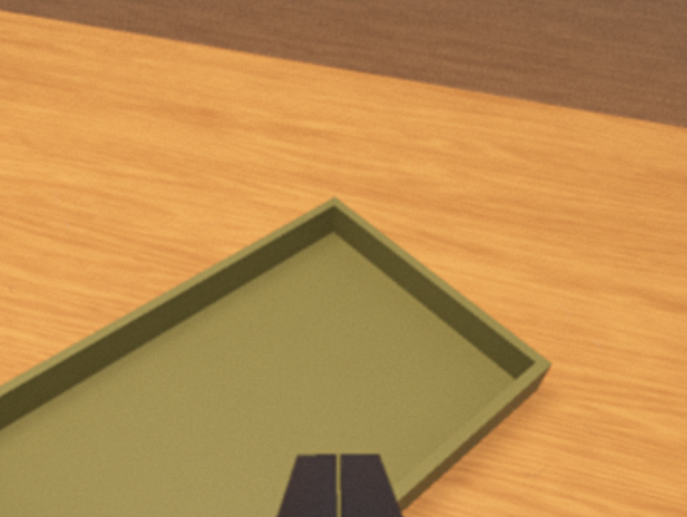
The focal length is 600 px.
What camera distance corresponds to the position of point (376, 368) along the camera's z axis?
0.359 m

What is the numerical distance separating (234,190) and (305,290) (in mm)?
117

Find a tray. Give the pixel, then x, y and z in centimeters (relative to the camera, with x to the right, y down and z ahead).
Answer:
[211, 427], at (-7.4, 9.4, 32.6)

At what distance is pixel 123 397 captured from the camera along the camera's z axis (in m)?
0.337

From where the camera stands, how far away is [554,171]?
19.81 inches

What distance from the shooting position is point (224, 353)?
0.362 meters

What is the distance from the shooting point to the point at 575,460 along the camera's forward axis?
326mm

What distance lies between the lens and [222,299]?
1.284ft

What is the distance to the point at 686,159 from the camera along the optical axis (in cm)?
52.1

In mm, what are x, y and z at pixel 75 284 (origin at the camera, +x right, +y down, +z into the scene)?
(-179, 18, 399)

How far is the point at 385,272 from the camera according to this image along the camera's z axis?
412mm

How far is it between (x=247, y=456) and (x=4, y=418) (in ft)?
0.441

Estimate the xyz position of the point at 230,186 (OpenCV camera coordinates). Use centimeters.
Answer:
(-8.7, -5.4, 47.4)
